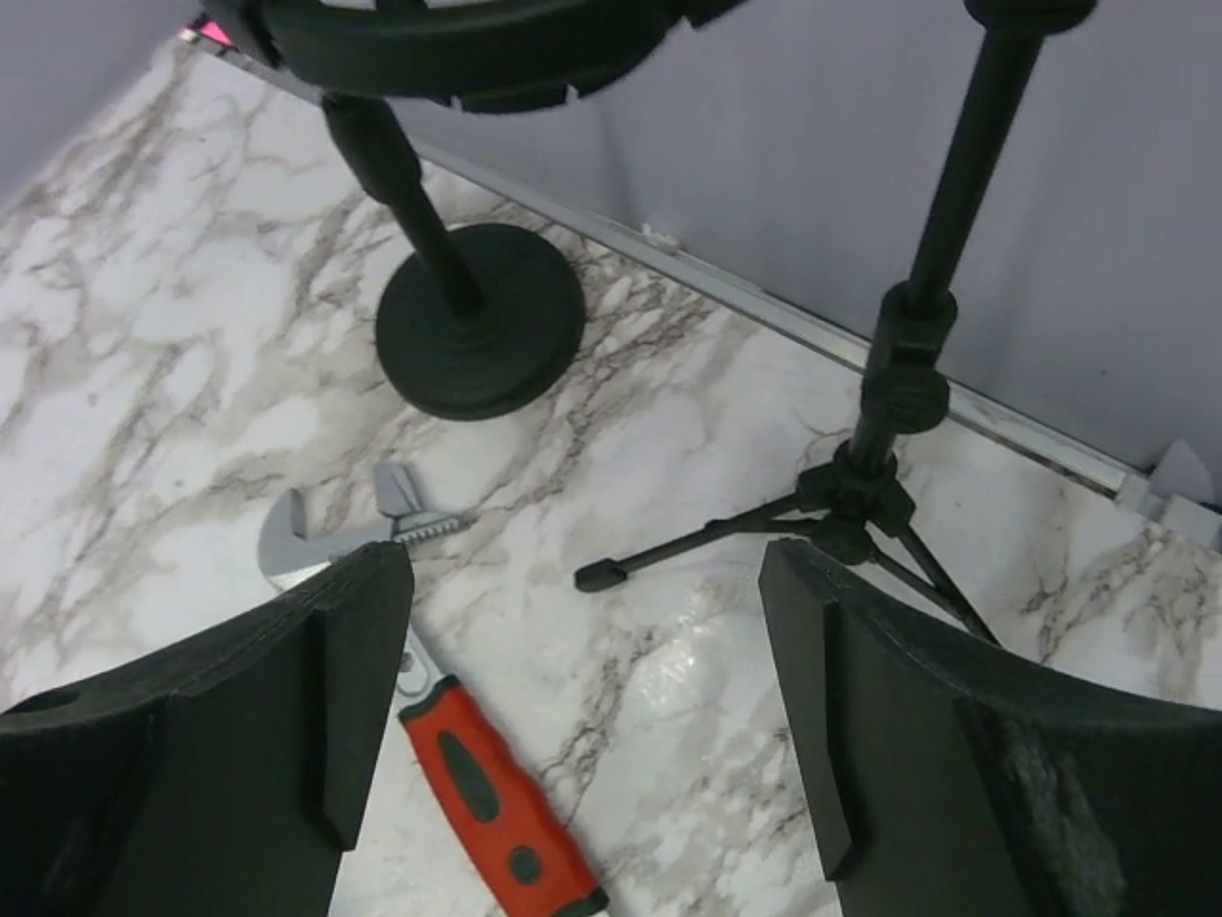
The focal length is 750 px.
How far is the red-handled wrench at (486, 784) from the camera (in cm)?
29.7
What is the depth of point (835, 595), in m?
0.109
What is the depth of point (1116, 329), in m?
0.296
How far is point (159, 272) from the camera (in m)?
0.439
